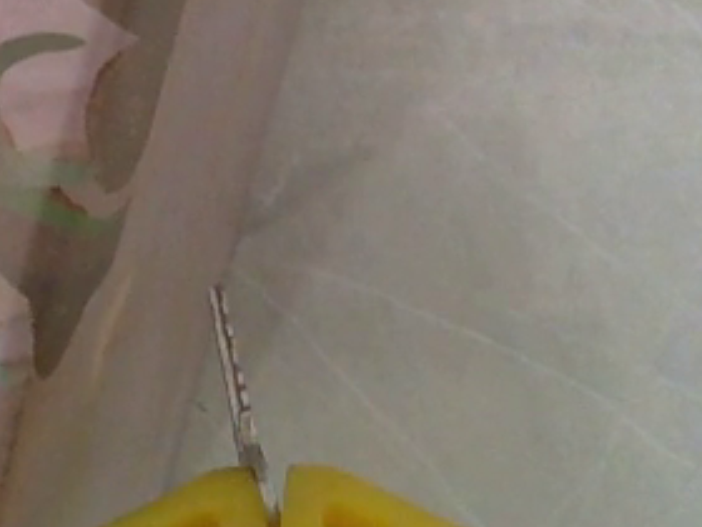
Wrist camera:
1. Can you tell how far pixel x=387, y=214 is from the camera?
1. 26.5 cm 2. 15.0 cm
2.
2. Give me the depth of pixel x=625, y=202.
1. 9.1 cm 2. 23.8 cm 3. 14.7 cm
3.
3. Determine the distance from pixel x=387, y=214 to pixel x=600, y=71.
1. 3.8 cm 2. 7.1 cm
1.
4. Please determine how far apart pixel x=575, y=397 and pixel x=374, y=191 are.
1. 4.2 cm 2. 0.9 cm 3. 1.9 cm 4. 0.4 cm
1.
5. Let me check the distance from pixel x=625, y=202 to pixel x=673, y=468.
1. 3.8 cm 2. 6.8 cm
1.
